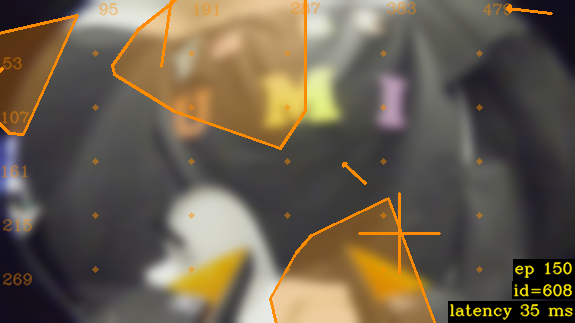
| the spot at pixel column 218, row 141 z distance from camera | 118.0 cm |
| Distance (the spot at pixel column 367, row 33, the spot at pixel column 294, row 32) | 44.2 cm |
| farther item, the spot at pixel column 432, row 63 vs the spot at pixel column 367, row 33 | The spot at pixel column 367, row 33 |
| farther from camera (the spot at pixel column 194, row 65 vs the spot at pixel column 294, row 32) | The spot at pixel column 194, row 65 |
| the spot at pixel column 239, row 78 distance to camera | 110.0 cm |
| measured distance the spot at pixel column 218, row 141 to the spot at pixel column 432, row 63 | 133.7 cm |
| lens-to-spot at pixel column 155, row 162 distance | 121.8 cm |
